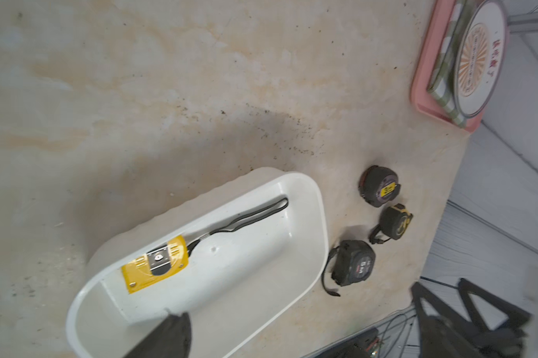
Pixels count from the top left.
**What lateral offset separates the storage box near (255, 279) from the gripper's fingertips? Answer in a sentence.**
The TCP must translate sideways to align with the storage box near (255, 279), by 0.052 m left.

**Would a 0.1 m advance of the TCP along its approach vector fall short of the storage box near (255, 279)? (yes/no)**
yes

